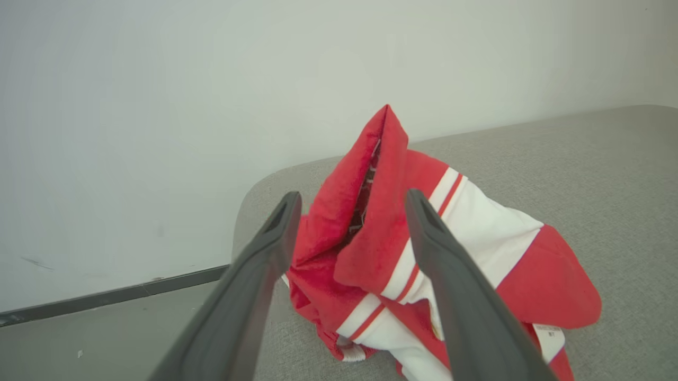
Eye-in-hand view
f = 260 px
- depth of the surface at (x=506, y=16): 40.1 centimetres
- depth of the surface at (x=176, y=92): 38.6 centimetres
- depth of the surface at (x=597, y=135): 39.1 centimetres
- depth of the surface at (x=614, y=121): 42.9 centimetres
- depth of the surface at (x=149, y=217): 52.1 centimetres
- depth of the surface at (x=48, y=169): 41.4 centimetres
